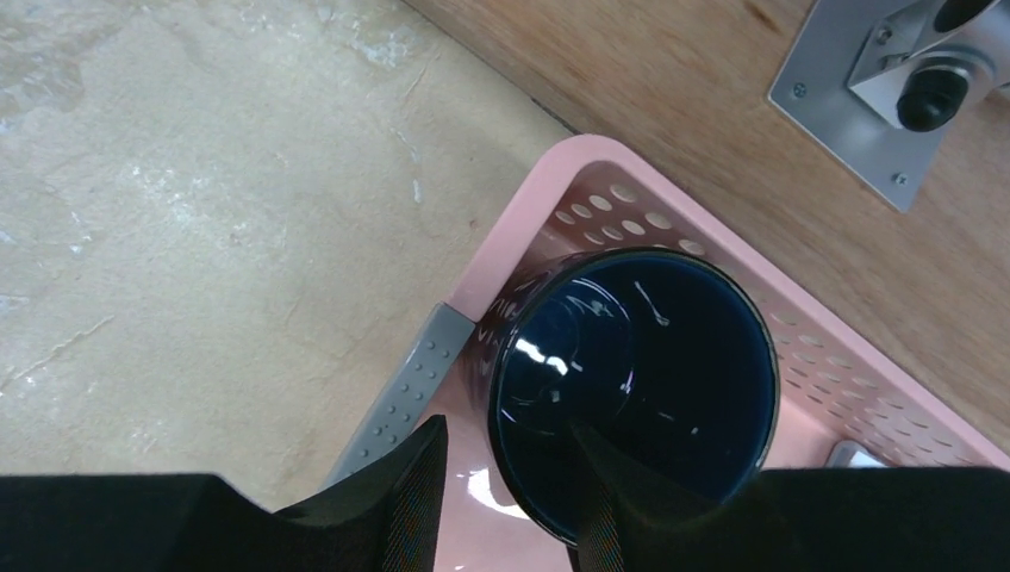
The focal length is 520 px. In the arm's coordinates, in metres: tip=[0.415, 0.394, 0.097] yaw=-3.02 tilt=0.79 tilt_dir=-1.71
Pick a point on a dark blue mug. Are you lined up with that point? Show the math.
Dark blue mug: at (622, 340)
Going straight down, the gripper lands at: (462, 382)
Offset right in the picture ≈ 0.060 m
Offset up in the picture ≈ 0.018 m
Picture right, in the arm's axes = (cos(yaw), sin(yaw)) = (cos(-3.02), sin(-3.02)) = (-0.993, -0.121)
Picture up, in the arm's axes = (-sin(yaw), cos(yaw)) = (0.121, -0.993)
Move = offset right × picture right + offset up × picture up = 0.060 × (-0.993, -0.121) + 0.018 × (0.121, -0.993) = (-0.057, -0.025) m
Target = tip + move = (0.415, 0.394) + (-0.057, -0.025) = (0.358, 0.369) m
Length of the move = √((-0.057)² + (-0.025)²) = 0.062 m
Lined up (within 0.02 m)? 0.062 ≥ 0.02, so no
